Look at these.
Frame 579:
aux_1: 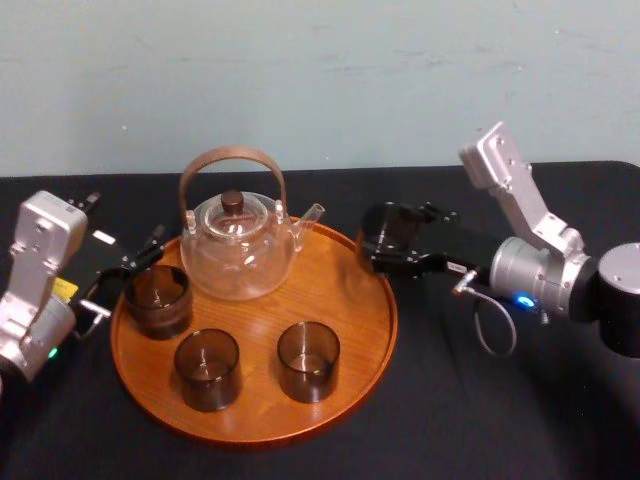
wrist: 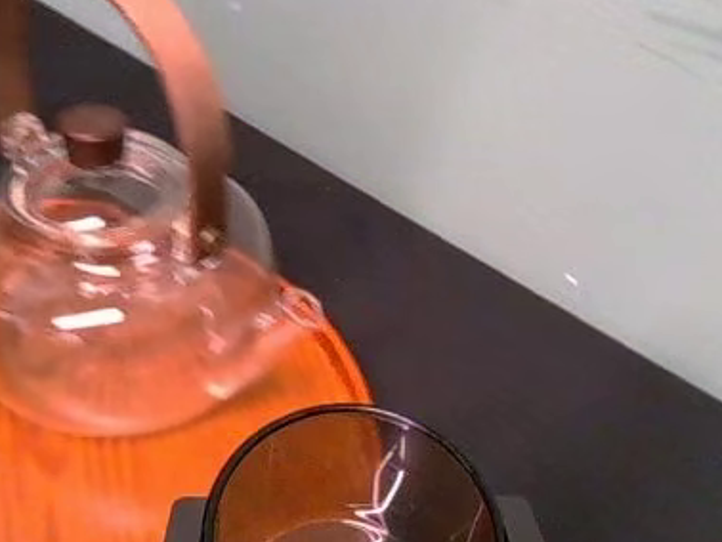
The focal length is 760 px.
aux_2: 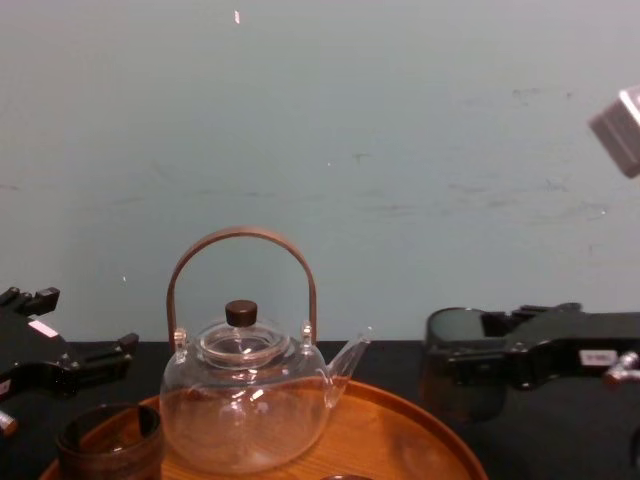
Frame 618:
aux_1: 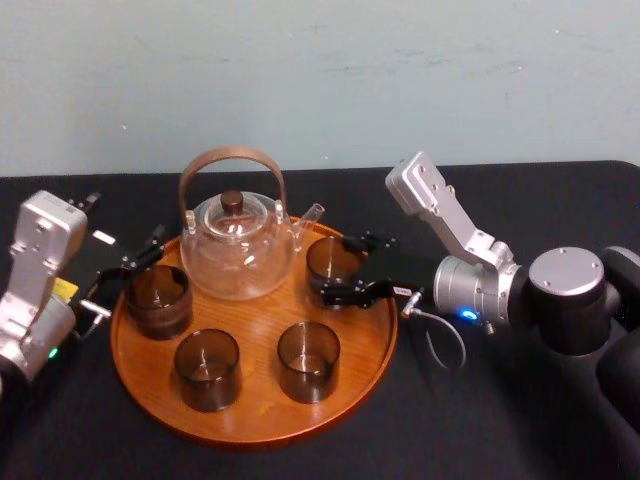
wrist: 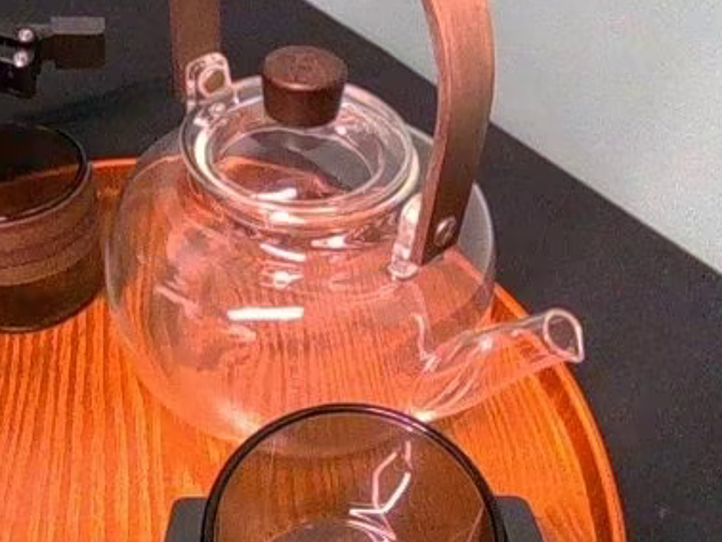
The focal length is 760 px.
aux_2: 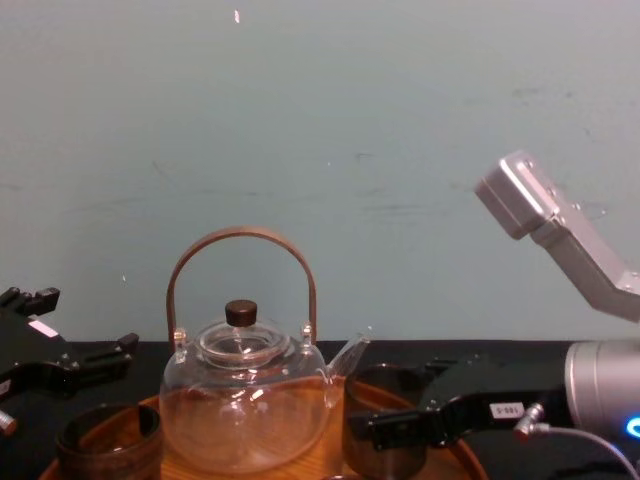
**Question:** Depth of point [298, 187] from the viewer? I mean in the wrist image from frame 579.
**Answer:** 49.9 cm

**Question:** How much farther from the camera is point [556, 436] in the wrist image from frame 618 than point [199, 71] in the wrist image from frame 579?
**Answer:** 4.6 cm

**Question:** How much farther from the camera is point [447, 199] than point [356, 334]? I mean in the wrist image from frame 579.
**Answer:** 6.8 cm

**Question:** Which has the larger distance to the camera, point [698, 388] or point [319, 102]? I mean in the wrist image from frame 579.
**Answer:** point [319, 102]

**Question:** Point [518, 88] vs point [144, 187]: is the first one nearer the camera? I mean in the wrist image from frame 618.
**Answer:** nope

